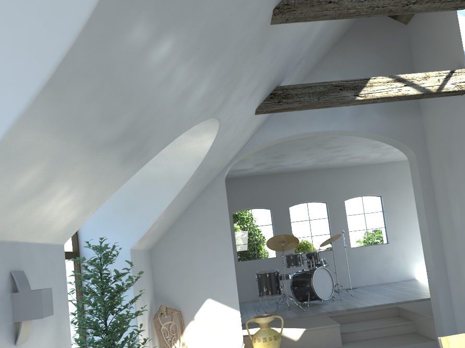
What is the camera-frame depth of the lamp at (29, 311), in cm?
210.9
